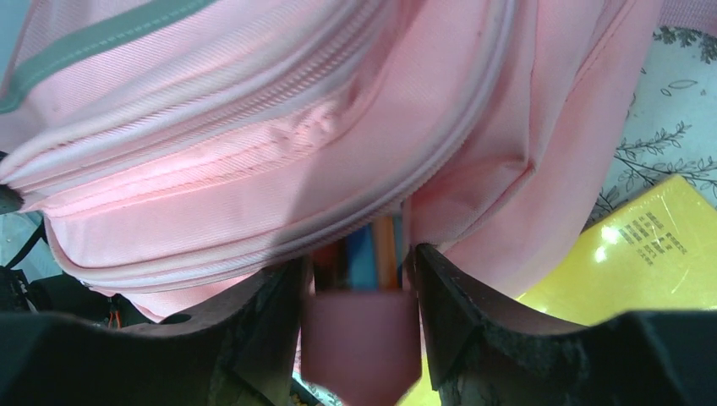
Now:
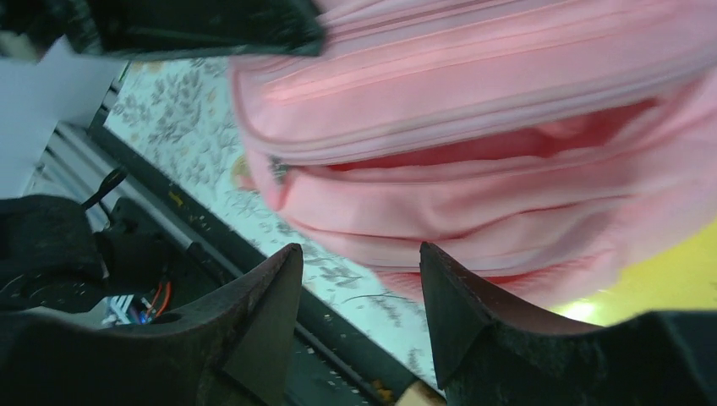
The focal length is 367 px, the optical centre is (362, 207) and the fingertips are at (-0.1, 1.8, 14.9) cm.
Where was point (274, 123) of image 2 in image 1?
[73, 242]
